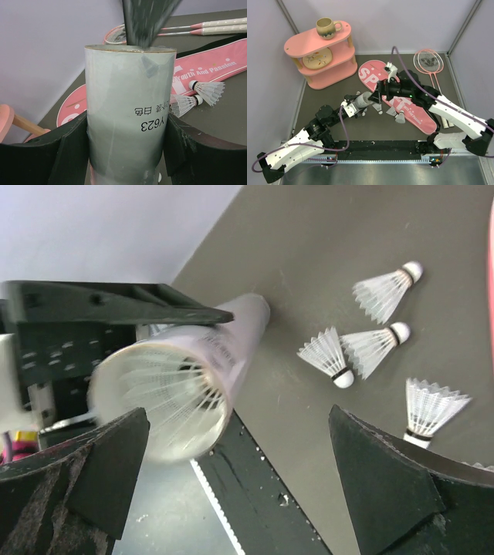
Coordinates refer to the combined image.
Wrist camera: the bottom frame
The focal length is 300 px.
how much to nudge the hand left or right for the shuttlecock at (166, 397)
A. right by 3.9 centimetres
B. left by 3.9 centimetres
B.
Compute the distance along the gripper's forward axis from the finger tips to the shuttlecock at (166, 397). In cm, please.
1.2 centimetres
